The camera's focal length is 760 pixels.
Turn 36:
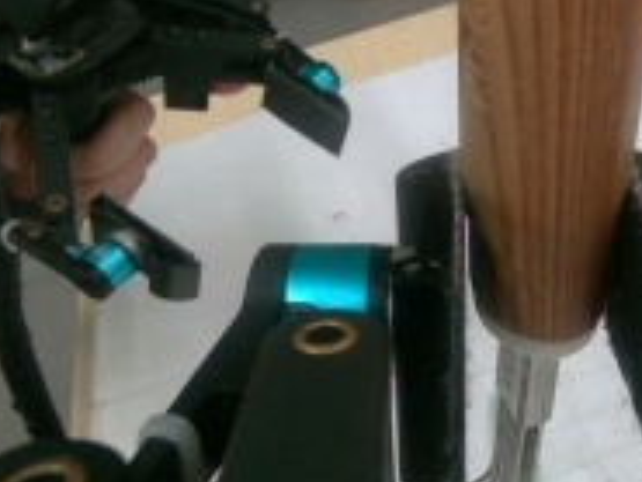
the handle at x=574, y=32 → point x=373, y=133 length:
17 inches
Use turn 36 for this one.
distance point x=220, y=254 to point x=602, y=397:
9 inches
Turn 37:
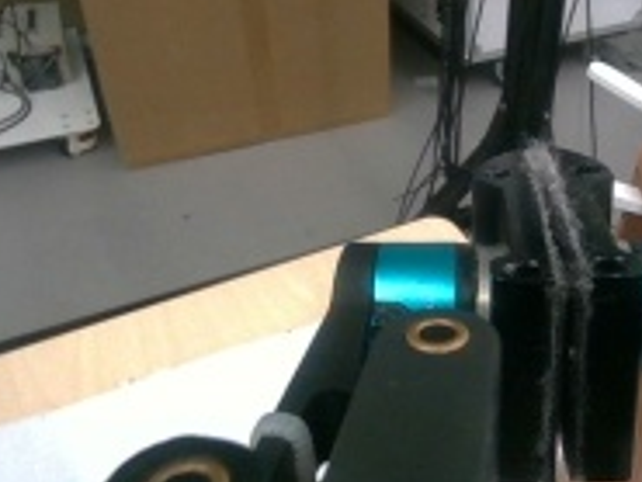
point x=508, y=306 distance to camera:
3 inches
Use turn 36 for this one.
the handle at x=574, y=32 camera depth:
3 inches
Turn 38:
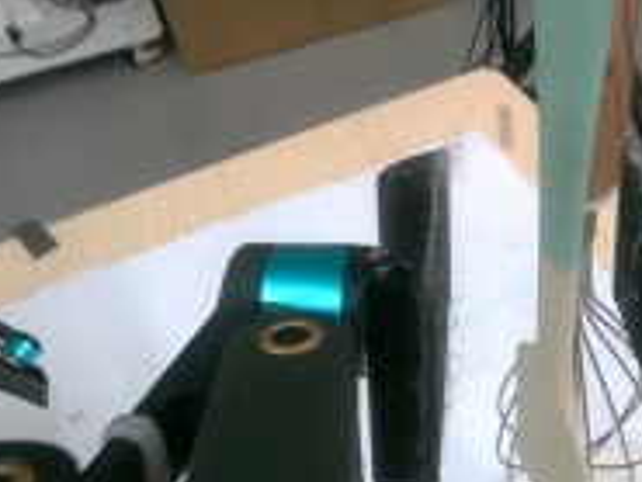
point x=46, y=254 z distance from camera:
26 inches
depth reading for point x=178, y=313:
23 inches
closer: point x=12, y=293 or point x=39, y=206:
Point x=12, y=293
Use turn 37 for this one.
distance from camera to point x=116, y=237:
71 inches
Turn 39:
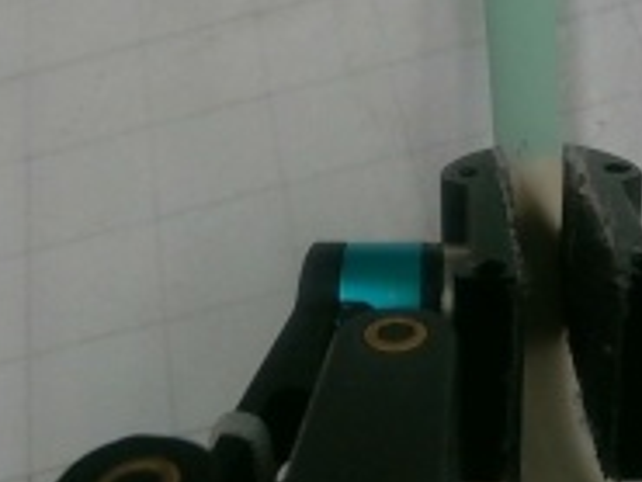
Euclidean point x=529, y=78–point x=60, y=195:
4 inches
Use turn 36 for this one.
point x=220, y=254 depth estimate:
18 inches
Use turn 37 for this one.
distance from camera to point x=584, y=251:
3 inches
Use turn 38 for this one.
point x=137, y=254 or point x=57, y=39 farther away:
Point x=57, y=39
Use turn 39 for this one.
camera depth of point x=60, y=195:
6 inches
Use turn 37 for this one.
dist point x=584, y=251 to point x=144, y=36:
73 inches
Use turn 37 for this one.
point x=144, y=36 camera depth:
72 inches
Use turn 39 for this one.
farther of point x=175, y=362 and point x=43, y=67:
Point x=43, y=67
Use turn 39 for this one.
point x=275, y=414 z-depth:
3 inches
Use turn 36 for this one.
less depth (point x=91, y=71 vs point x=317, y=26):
Point x=91, y=71
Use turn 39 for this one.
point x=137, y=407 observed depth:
5 inches
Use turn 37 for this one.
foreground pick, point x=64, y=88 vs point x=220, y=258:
Point x=220, y=258
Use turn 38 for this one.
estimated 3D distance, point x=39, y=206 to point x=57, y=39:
23 inches
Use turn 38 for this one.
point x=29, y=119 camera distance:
77 inches
